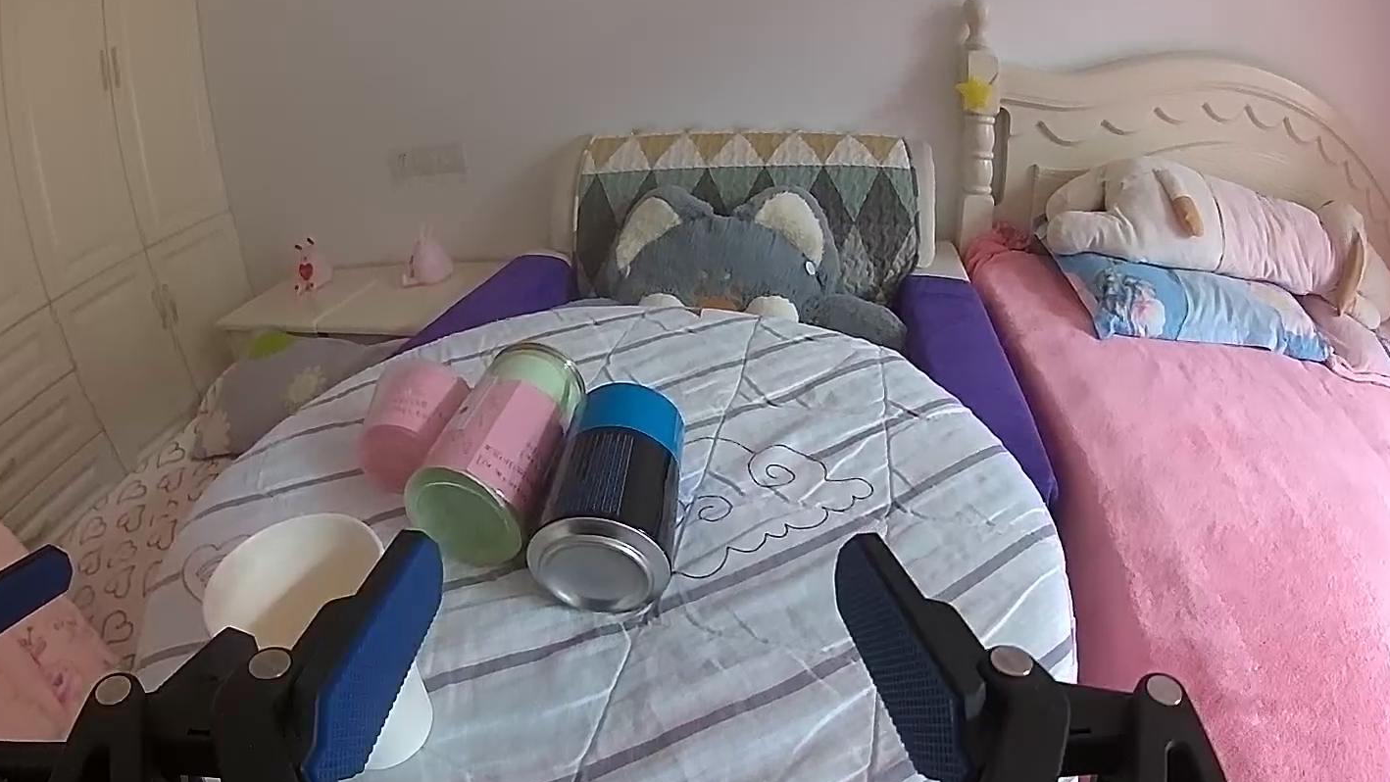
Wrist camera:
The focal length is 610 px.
Which of the white paper cup at (284, 571) or the pink cup at (415, 399) has the larger y coordinate if y increases downward in the image?
=> The white paper cup.
If you read the image row by row starting at the top edge, which of the blue-black metal can at (600, 550) or the pink cup at (415, 399) comes up first?
=> The pink cup.
Would the pink cup at (415, 399) lead if the pink cup at (415, 399) and the white paper cup at (284, 571) got reeled in toward the camera together?
=> No.
Which image half, left or right, should the arm drop a lid in so it shares a side with the white paper cup at (284, 571)?
=> Left.
Stretching a string straight from the camera to each, which of the white paper cup at (284, 571) or the pink cup at (415, 399) needs less string?
=> The white paper cup.
Turned a quarter turn counterclockwise, would the blue-black metal can at (600, 550) sit above the white paper cup at (284, 571) in the picture?
=> Yes.
